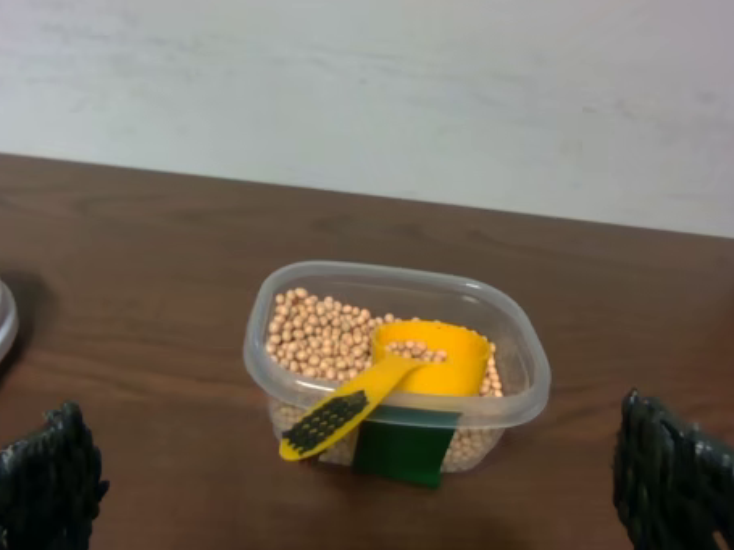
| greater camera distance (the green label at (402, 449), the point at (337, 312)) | the point at (337, 312) |
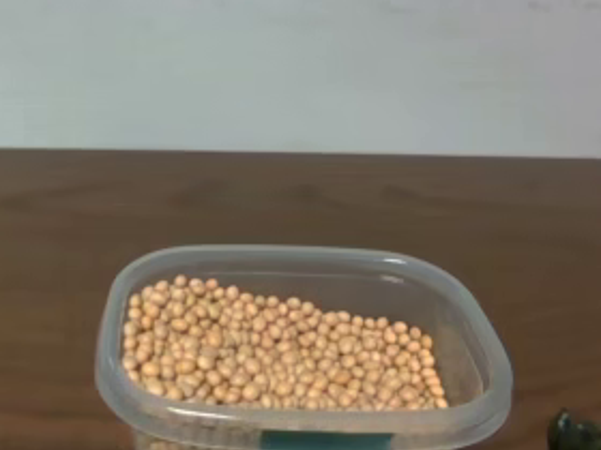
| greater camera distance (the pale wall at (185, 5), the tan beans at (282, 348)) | the pale wall |
